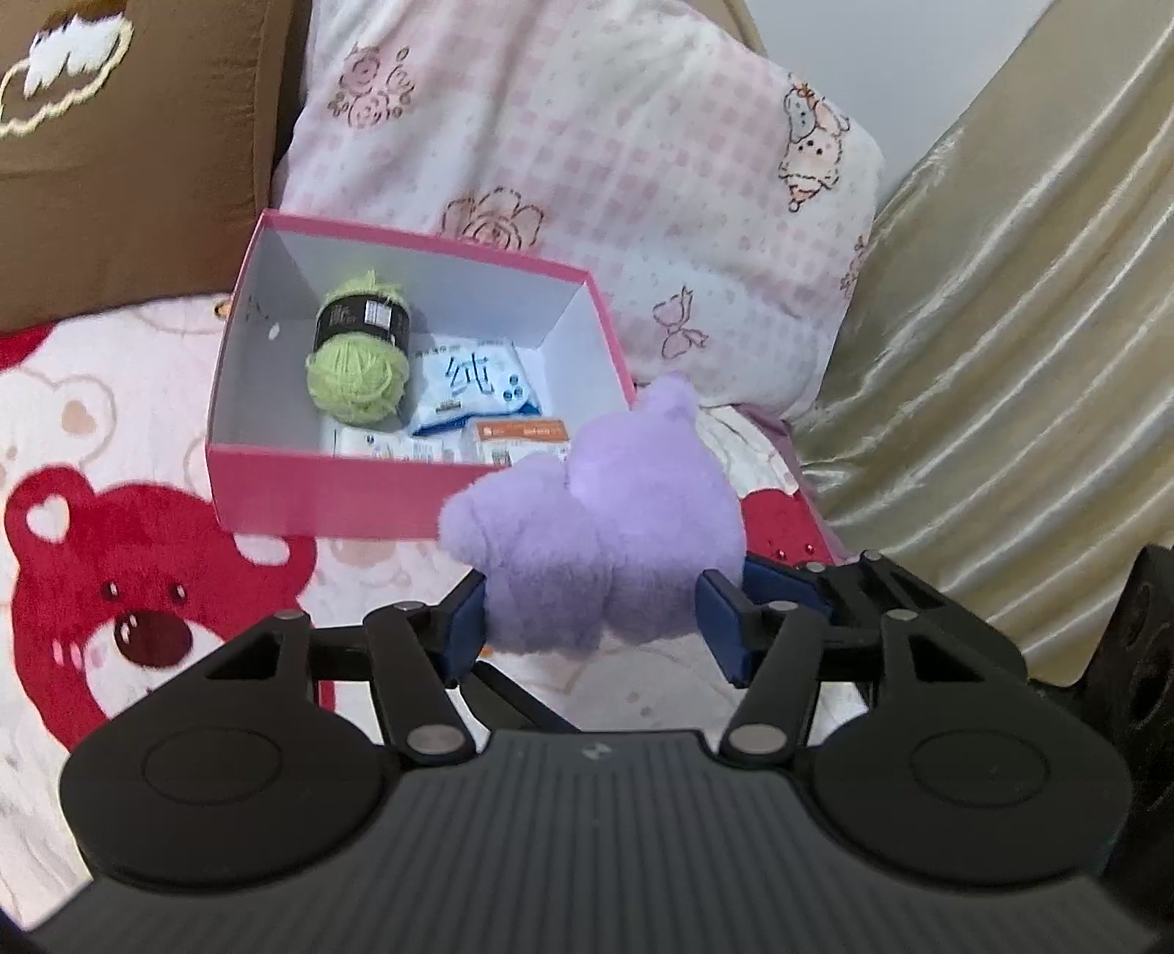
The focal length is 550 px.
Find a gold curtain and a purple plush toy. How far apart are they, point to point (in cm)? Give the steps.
Gold curtain: pixel (1028, 330), depth ≈ 62.6 cm
Purple plush toy: pixel (599, 543), depth ≈ 14.6 cm
Gap in the image plane ≈ 69.8 cm
Depth gap = 62.6 − 14.6 = 48.0 cm
Straight-line distance = √(gap in the image plane² + depth gap²) = √(69.8² + 48.0²) = 84.7 cm
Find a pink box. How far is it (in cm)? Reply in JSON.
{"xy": [330, 500], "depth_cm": 29.5}
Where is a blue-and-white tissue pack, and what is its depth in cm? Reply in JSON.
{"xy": [478, 386], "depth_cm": 44.7}
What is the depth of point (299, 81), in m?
0.342
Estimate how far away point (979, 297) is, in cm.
69.3
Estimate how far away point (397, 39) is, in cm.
30.9
